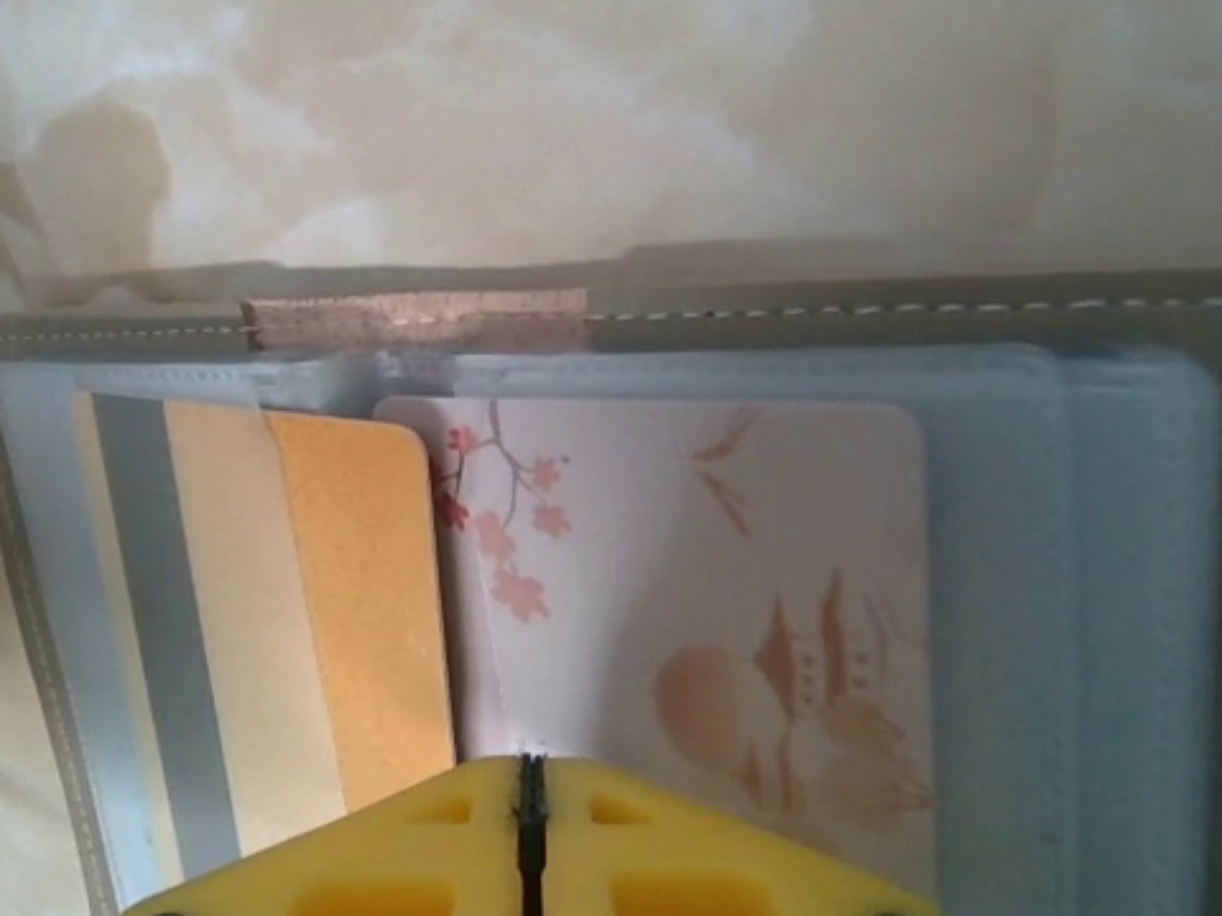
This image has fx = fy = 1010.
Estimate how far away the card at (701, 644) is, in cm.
9.0
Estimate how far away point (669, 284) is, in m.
0.092
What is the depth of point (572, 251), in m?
0.097
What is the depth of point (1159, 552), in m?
0.074
